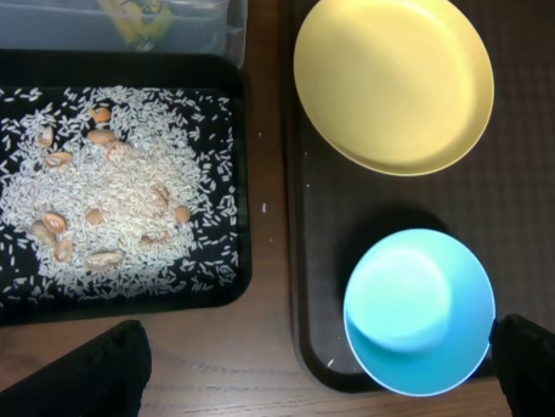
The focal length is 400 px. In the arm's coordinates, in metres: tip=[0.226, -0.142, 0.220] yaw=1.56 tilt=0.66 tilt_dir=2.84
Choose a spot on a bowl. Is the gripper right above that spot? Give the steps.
Bowl: pixel (418, 297)
Where the gripper would land: (254, 289)
Gap right in the image ≈ 0.135 m
Gap up in the image ≈ -0.007 m
Image right, in the arm's axes = (cos(yaw), sin(yaw)) = (cos(1.56), sin(1.56)) = (0.011, 1.000)
Image up, in the arm's axes = (-sin(yaw), cos(yaw)) = (-1.000, 0.011)
Move = gap right * image right + gap up * image up = 0.135 * (0.011, 1.000) + (-0.007) * (-1.000, 0.011) = (0.008, 0.135) m
Goal = tip + move = (0.226, -0.142) + (0.008, 0.135) = (0.234, -0.007) m
Distance to move = sqrt(0.008^2 + 0.135^2) = 0.135 m
Lined up (within 0.02 m)? 0.135 >= 0.02, so no
